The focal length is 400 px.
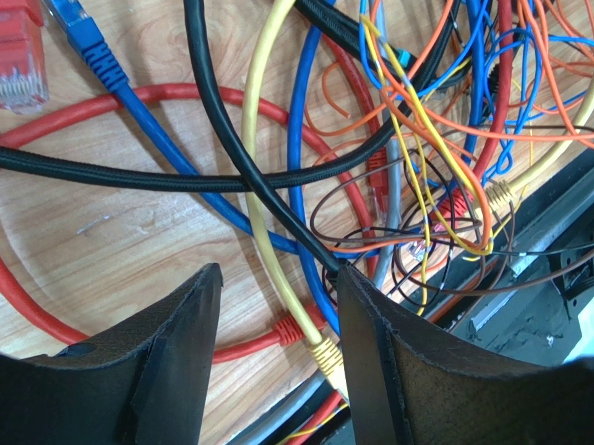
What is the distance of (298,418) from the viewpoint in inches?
8.28

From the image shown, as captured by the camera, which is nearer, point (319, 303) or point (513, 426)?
point (513, 426)

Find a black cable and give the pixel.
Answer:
[213, 107]

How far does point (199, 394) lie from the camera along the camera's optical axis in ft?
0.36

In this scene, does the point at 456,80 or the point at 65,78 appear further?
the point at 456,80

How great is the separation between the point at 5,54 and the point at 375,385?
116mm

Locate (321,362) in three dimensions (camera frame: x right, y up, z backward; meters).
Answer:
(0.011, -0.064, -0.182)

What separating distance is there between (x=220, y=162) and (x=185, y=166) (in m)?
0.02

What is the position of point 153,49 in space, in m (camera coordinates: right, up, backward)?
(-0.055, 0.066, -0.151)

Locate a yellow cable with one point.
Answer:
(248, 120)

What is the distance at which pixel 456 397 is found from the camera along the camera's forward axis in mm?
50

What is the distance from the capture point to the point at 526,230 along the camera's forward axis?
1.058 feet

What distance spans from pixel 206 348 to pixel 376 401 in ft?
0.18

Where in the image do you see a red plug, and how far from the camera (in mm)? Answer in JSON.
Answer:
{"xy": [9, 55], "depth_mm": 92}

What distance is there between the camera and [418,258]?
0.794 feet

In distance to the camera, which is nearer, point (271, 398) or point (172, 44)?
point (172, 44)

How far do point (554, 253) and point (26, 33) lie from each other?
1.189 feet

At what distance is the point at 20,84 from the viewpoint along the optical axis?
93 mm

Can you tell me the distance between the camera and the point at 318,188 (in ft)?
0.65

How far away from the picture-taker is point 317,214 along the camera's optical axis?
199mm
